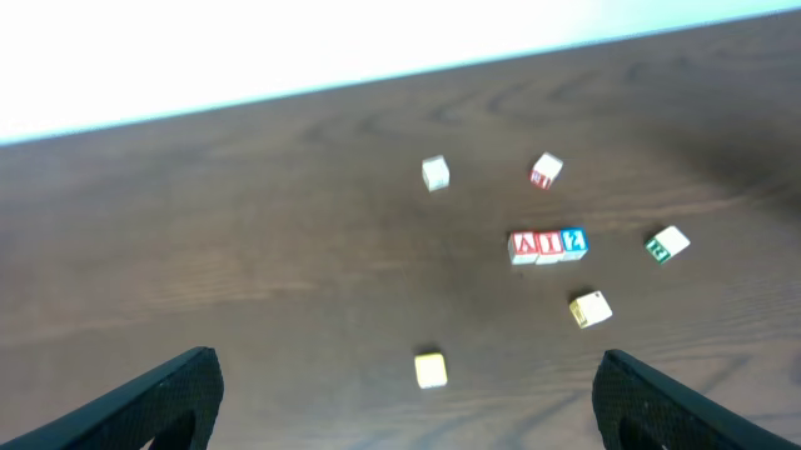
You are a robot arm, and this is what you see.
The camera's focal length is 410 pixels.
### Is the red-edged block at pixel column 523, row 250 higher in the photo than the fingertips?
yes

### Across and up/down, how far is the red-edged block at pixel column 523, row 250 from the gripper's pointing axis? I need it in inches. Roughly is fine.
6 inches to the right / 7 inches down

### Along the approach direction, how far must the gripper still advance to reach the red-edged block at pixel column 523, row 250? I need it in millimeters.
363 millimeters

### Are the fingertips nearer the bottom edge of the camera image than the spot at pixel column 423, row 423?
no

